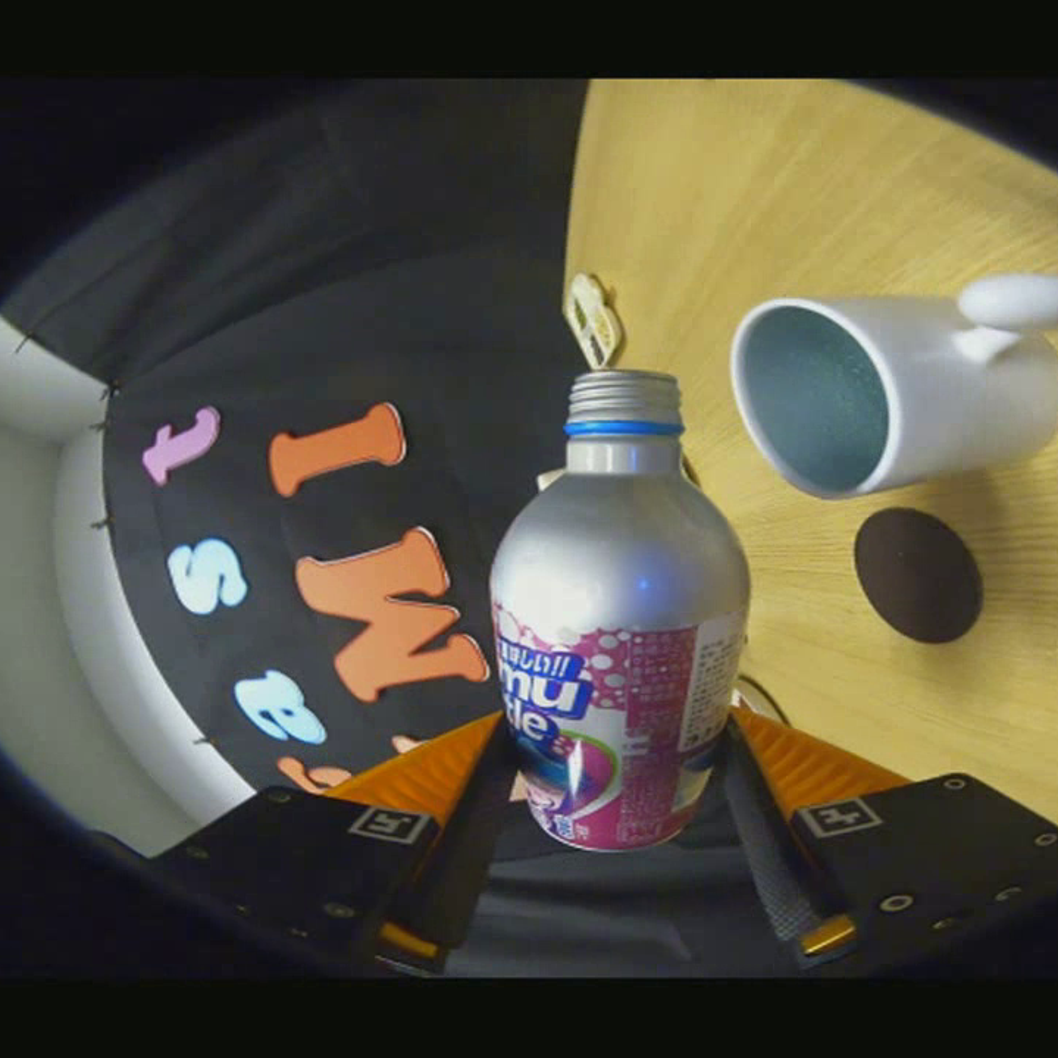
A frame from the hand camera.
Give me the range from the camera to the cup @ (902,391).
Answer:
3.1 inches
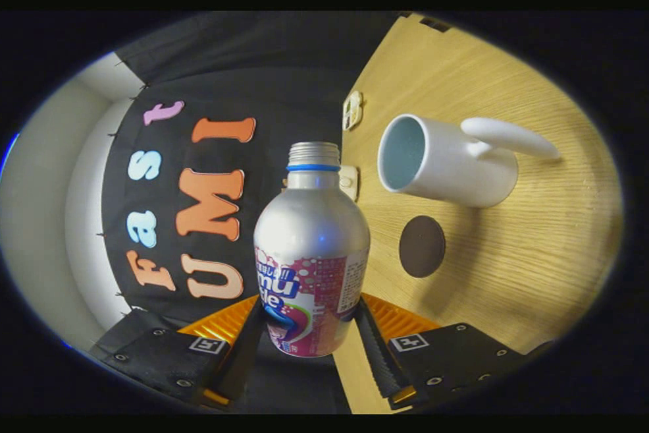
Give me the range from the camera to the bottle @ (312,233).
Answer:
3.7 inches
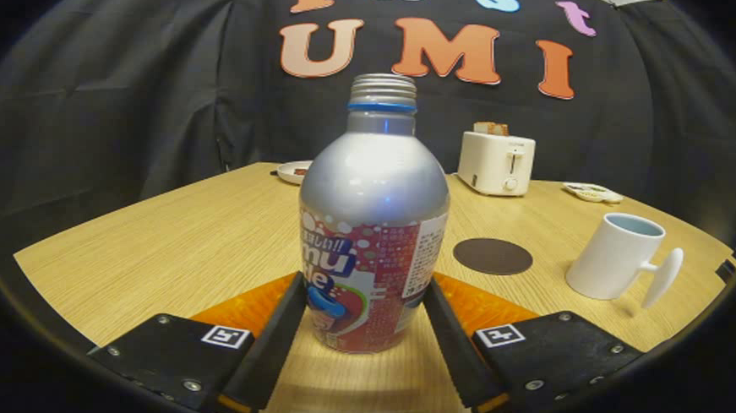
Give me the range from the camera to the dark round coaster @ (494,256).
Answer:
10.4 inches
